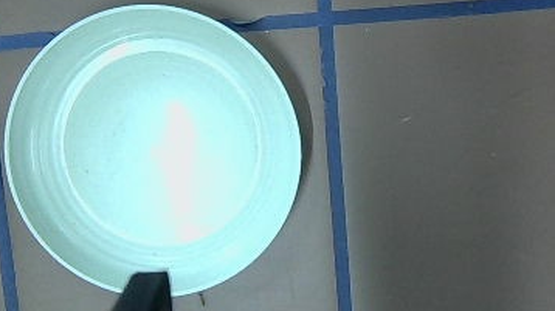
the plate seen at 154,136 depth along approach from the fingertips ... 33 centimetres
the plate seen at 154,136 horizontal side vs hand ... Left
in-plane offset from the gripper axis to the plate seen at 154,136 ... Left 14 centimetres and down 5 centimetres
